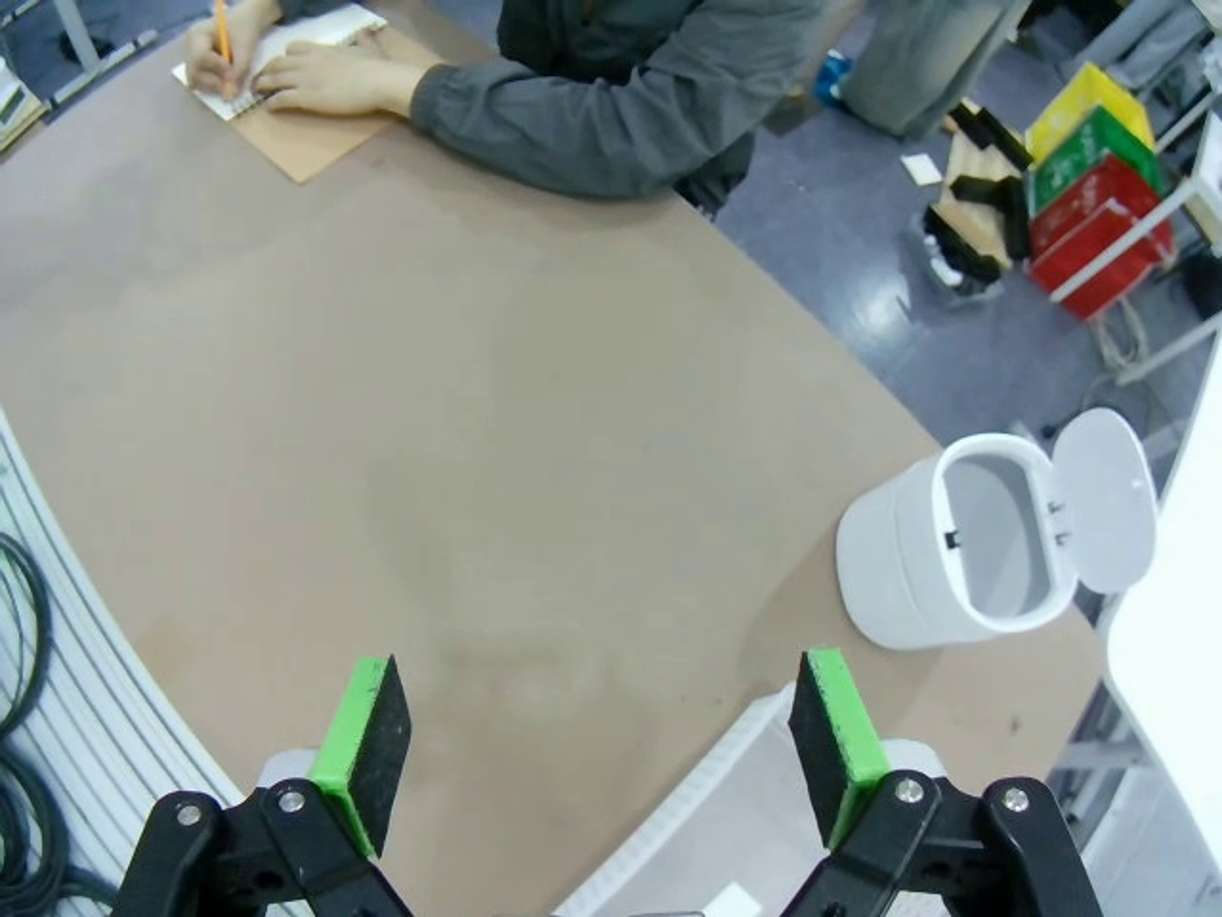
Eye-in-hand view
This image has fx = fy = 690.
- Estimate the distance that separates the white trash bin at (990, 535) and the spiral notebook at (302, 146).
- Around 688 millimetres
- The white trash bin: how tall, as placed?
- Around 224 millimetres
